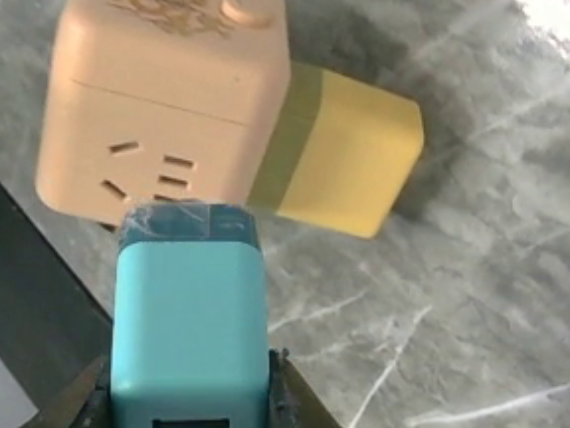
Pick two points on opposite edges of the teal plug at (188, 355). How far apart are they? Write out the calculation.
Actual size ≈ 2.5 cm
Opposite edges: (111, 355), (268, 355)
Size in pixels = 268 - 111 = 157 px
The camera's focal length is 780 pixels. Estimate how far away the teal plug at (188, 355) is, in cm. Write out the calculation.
Depth = focal length × actual size / size in pixels = 780 × 2.5 / 157 = 12.4 cm
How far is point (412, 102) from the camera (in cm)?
22.9
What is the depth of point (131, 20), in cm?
18.0
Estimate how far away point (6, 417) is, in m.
0.55
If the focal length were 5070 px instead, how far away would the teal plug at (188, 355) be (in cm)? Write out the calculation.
Depth = focal length × actual size / size in pixels = 5070 × 2.5 / 157 = 80.7 cm
